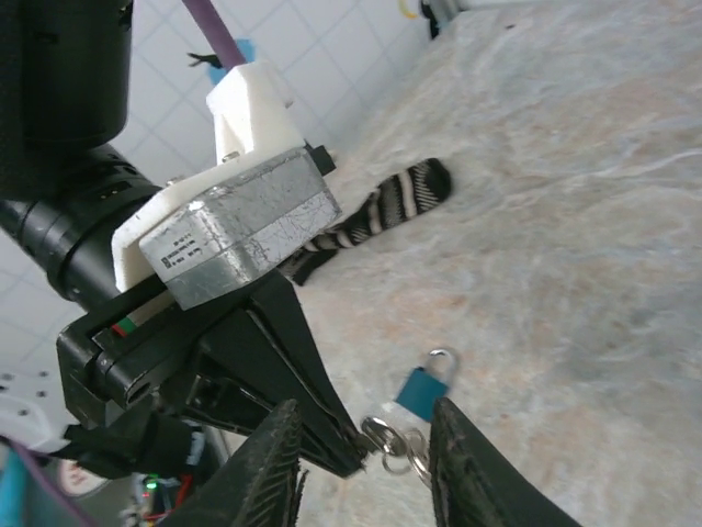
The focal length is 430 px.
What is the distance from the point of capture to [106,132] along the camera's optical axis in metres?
0.160

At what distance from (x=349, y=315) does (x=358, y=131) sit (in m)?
0.358

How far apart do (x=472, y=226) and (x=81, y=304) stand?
1.215 ft

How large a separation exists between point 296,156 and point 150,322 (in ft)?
0.237

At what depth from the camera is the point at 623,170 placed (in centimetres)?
38.6

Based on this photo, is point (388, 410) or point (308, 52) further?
point (308, 52)

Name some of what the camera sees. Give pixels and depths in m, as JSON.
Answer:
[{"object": "blue padlock", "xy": [420, 389], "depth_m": 0.365}]

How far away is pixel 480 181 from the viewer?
0.482 meters

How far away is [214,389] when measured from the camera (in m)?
0.170

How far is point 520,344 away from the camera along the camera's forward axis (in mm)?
351

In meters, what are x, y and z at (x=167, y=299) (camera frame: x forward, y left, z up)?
(0.145, 0.064, -0.012)

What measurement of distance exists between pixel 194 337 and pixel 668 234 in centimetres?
35.7

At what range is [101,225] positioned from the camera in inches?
6.44

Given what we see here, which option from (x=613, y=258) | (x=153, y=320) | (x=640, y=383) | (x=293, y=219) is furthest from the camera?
(x=613, y=258)

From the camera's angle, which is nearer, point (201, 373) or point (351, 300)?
point (201, 373)

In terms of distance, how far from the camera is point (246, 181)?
10.2cm

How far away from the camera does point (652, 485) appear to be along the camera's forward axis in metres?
0.256

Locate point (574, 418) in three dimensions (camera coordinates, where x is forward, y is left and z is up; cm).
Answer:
(29.9, -15.4, -10.9)
